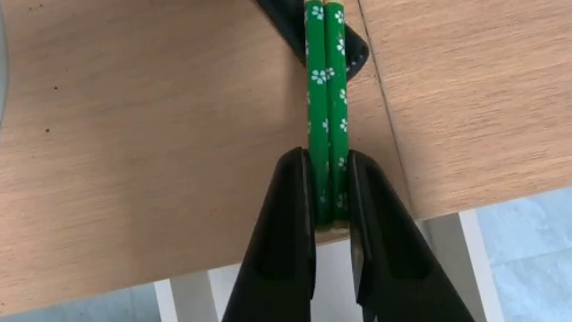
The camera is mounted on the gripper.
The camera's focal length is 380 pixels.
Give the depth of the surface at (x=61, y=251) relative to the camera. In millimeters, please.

141mm

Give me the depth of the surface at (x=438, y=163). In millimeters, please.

133mm

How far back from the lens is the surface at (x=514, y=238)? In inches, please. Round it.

32in

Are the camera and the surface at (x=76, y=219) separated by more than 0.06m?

yes

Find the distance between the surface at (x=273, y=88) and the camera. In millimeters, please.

142mm

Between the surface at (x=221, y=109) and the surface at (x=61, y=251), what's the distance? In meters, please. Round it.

0.08m

